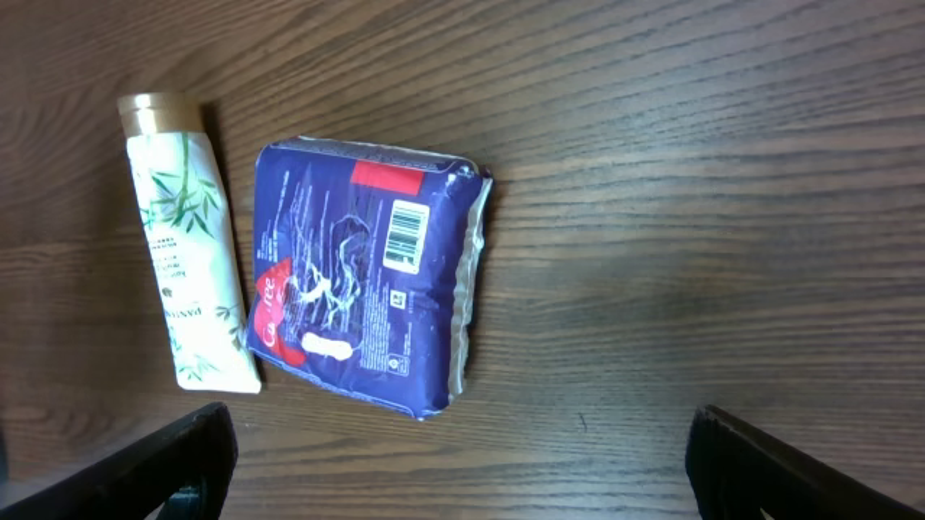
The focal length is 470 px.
Prompt: Sighting down the gripper, is the barcode at (406,233) within 1 cm of that line? Return JSON.
Response: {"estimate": false}

Prompt: how far till the fingertips are even with the barcode at (406,233)
Answer in cm. Return JSON.
Response: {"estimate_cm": 14}

